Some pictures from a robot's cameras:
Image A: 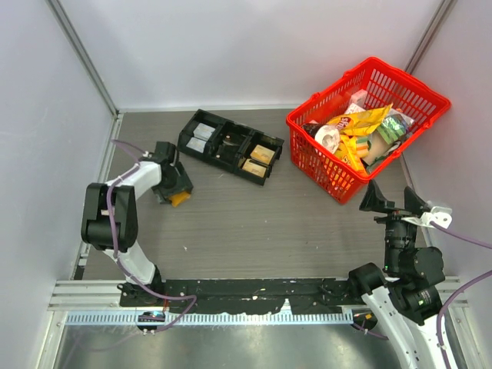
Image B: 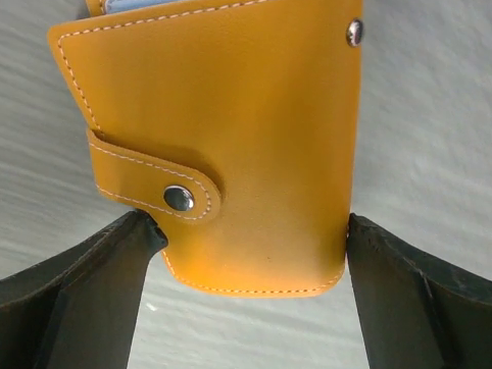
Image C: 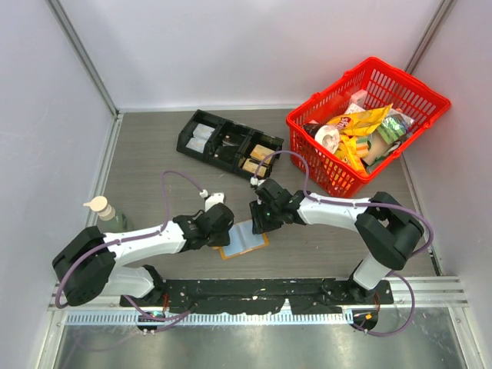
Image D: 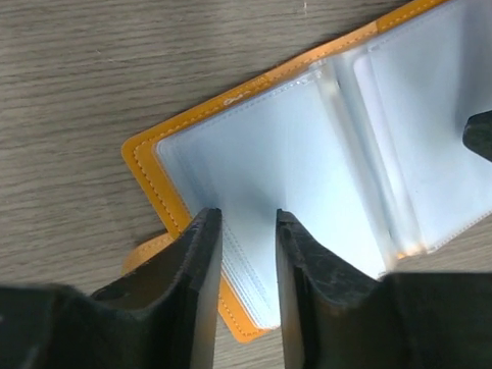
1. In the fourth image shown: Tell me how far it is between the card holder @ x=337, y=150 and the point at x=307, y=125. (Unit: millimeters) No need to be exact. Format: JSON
{"value_mm": 16}
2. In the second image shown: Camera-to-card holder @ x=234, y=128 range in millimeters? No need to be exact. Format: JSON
{"value_mm": 111}
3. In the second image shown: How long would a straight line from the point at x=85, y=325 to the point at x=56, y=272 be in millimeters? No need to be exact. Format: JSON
{"value_mm": 14}
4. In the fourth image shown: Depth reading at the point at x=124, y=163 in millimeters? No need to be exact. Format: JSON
{"value_mm": 144}
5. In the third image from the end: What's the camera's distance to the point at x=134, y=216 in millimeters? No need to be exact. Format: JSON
{"value_mm": 133}
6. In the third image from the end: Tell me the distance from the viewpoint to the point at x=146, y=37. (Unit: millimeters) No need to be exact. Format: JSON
{"value_mm": 101}
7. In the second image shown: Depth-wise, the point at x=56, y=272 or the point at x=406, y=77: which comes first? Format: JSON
{"value": "point at x=56, y=272"}
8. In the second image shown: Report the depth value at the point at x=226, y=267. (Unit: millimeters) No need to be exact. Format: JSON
{"value_mm": 140}
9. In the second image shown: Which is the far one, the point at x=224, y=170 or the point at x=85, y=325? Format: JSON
{"value": "point at x=224, y=170"}
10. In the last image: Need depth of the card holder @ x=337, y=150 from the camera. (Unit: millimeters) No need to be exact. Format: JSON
{"value_mm": 152}
